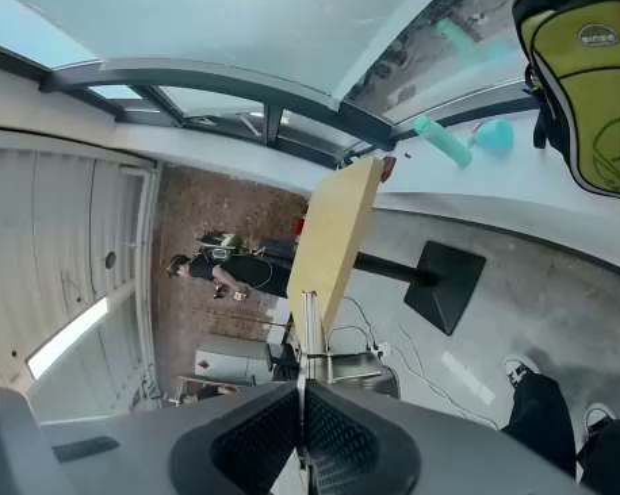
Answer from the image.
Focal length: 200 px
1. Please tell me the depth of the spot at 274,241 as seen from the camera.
Depth: 305.5 cm.
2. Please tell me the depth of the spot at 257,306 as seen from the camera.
Depth: 344.3 cm.
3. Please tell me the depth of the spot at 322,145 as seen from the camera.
Depth: 196.1 cm.
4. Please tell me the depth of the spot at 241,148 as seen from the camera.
Depth: 186.4 cm.
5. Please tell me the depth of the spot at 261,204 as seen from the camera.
Depth: 317.5 cm.
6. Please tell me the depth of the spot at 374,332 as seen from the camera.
Depth: 142.0 cm.
